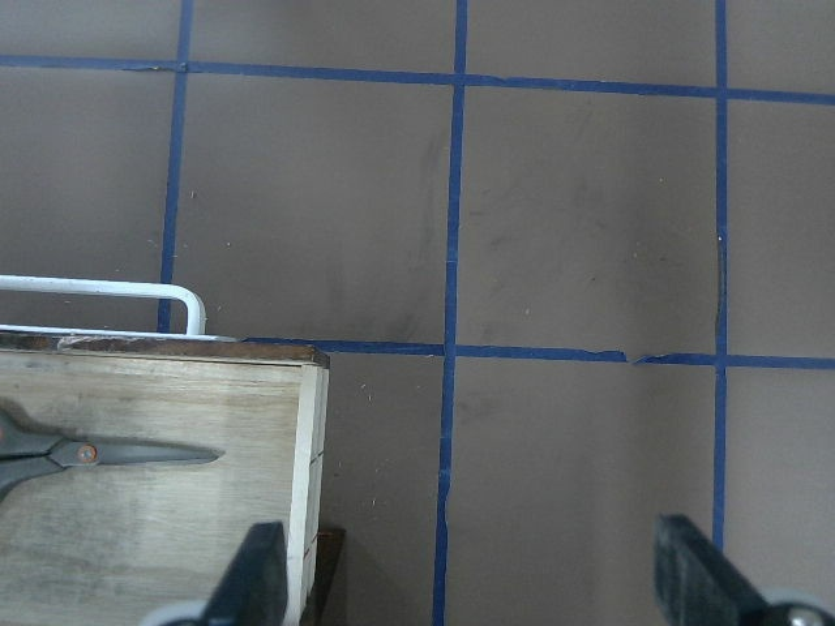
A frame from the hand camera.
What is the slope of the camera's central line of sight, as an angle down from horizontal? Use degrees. 86
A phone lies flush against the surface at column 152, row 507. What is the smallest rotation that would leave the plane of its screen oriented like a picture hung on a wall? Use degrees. 86
